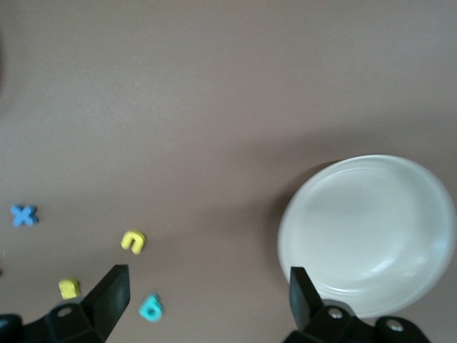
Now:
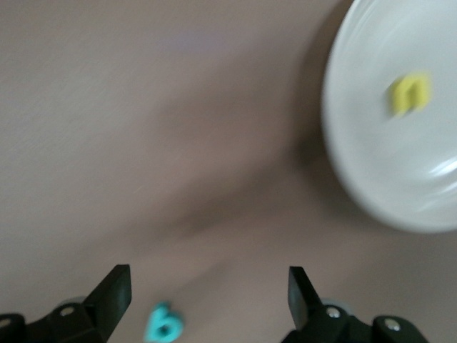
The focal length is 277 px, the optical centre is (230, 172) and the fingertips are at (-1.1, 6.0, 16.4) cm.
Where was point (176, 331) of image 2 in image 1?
[159, 315]
